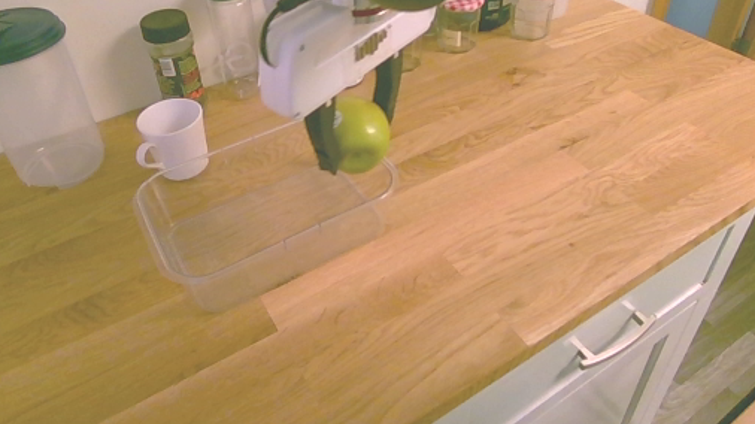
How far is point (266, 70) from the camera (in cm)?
43.3
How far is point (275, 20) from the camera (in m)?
0.413
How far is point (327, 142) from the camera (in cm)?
51.4
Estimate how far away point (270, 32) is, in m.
0.410
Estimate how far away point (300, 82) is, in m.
0.436
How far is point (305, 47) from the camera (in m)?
0.422
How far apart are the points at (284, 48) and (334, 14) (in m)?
0.050
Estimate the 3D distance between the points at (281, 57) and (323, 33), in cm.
3.7
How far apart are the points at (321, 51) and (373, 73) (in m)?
0.123
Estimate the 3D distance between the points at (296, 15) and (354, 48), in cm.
6.7
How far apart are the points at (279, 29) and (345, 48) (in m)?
0.066
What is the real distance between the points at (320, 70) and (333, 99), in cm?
4.8
